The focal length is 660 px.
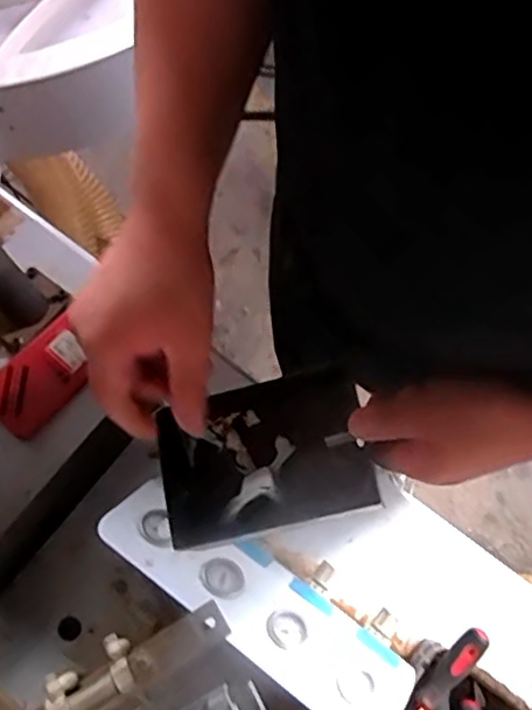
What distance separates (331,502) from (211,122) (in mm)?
262

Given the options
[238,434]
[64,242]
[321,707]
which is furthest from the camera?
[64,242]

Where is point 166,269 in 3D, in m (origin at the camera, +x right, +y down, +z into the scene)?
(-0.060, -0.051, 0.411)

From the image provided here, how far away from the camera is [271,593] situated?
0.713 meters

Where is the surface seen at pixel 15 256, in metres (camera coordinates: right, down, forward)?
(-0.380, -0.148, 1.050)

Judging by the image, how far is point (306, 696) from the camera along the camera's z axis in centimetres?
65.7

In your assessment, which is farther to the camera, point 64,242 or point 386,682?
point 64,242

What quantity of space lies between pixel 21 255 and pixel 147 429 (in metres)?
0.704

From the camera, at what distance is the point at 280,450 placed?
515 millimetres

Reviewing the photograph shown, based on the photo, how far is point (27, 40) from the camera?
0.733m

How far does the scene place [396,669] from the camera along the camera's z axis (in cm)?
69.6

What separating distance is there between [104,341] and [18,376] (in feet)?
1.953

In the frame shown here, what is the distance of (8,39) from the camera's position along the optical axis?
72.4 cm

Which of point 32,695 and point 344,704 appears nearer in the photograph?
point 344,704

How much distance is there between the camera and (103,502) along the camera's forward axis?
0.864 meters

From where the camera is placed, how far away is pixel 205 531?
479 mm

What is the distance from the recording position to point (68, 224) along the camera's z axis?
4.794 ft

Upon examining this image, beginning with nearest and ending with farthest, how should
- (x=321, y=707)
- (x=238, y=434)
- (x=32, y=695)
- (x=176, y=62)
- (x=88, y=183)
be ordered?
1. (x=176, y=62)
2. (x=238, y=434)
3. (x=321, y=707)
4. (x=32, y=695)
5. (x=88, y=183)

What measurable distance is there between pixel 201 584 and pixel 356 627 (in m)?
0.185

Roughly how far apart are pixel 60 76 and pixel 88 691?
21.93 inches

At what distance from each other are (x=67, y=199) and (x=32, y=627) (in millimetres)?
904

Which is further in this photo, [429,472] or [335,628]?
[335,628]

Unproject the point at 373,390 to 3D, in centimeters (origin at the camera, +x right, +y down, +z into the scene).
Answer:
(8.1, 2.7, 49.2)
